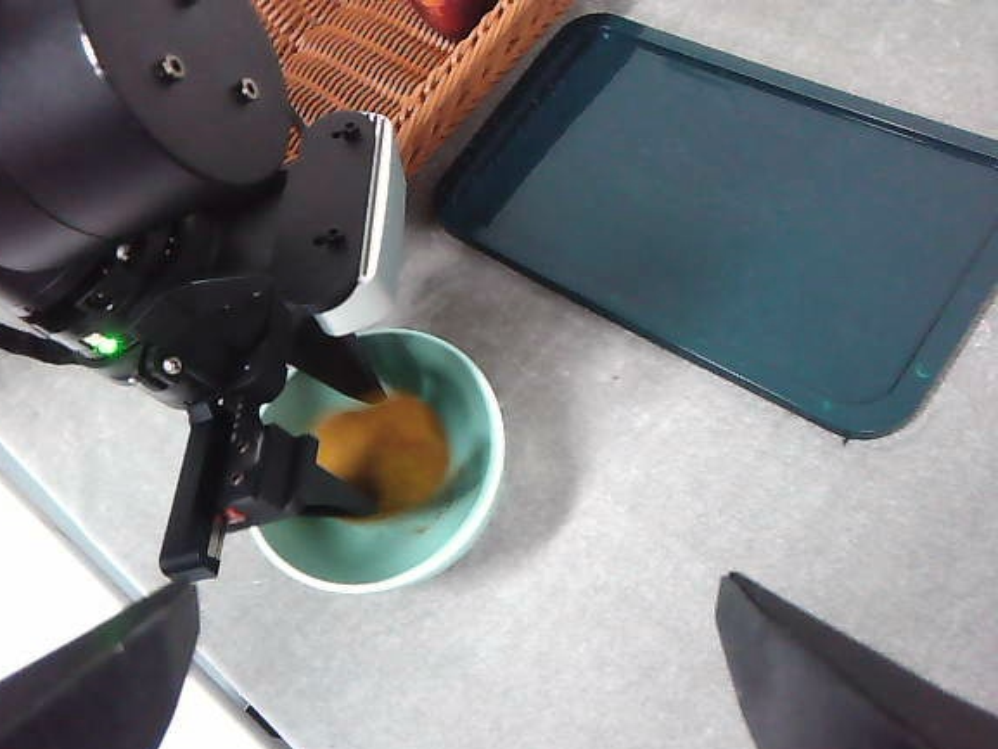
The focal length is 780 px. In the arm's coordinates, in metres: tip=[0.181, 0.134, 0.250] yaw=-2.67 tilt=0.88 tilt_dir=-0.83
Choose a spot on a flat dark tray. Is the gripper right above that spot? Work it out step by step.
Flat dark tray: at (722, 215)
Spot straight below the gripper: (621, 728)
Offset right in the picture ~ 0.071 m
Offset up in the picture ~ 0.238 m
Picture right, in the arm's axes = (cos(yaw), sin(yaw)) = (cos(-2.67), sin(-2.67)) = (-0.891, -0.454)
Picture up, in the arm's axes = (-sin(yaw), cos(yaw)) = (0.454, -0.891)
Move = offset right * picture right + offset up * picture up = 0.071 * (-0.891, -0.454) + 0.238 * (0.454, -0.891) = (0.045, -0.244) m
New position = tip + move = (0.181, 0.134) + (0.045, -0.244) = (0.226, -0.110) m
Distance to move = sqrt(0.045**2 + (-0.244)**2) = 0.248 m
Lined up (within 0.02 m)? 0.248 >= 0.02, so no
